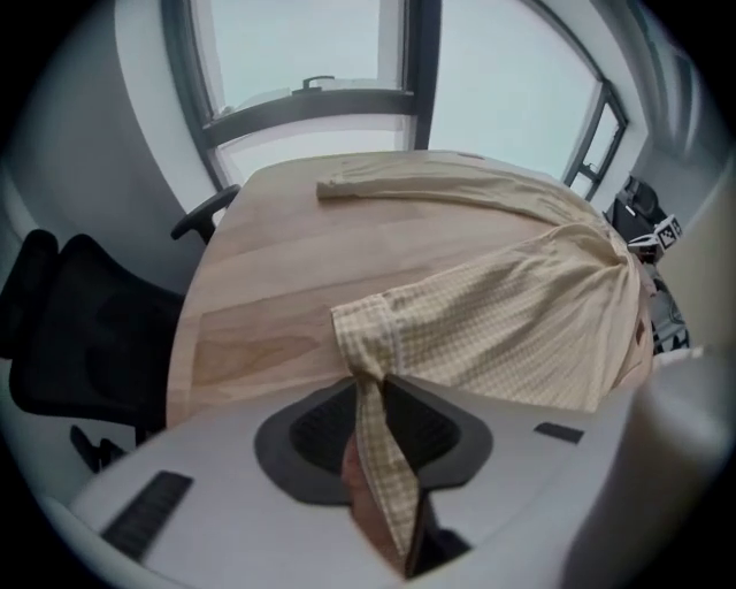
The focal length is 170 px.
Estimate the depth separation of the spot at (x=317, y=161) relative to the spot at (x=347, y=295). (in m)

The spot at (x=317, y=161) is farther by 0.227 m.

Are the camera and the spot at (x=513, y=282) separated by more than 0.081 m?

yep

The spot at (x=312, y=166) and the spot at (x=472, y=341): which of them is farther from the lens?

The more distant is the spot at (x=312, y=166).

